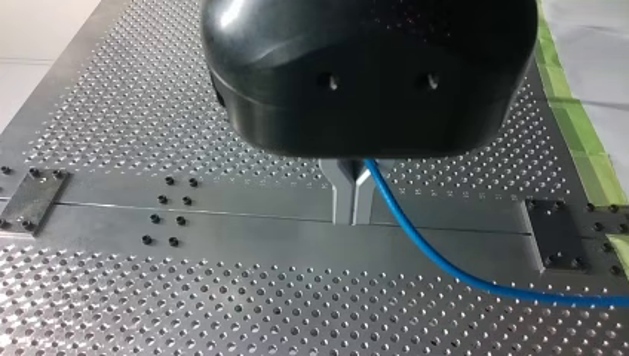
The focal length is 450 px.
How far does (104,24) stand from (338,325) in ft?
2.262

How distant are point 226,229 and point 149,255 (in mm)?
89

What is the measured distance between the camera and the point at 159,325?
0.453 metres

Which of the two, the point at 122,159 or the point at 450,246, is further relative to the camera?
the point at 122,159

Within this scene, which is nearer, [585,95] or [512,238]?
[512,238]

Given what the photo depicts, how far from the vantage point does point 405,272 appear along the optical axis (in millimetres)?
499

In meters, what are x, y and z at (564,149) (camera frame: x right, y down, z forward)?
(0.341, -0.060, 0.630)

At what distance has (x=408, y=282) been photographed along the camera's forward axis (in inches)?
19.31

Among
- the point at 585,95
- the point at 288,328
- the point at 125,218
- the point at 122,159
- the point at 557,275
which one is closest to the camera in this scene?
the point at 288,328

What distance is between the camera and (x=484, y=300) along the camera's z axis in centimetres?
47.9

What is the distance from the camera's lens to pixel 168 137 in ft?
2.062

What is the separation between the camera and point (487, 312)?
0.471 m

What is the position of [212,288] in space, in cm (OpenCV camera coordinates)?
(-11.4, 10.3, 48.0)

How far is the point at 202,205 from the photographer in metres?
0.552

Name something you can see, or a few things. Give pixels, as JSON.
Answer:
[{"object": "blue cable", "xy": [426, 245]}]

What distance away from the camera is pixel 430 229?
1.763 ft

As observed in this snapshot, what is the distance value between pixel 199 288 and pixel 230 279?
0.109 feet

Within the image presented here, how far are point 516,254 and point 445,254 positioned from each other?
0.082 metres
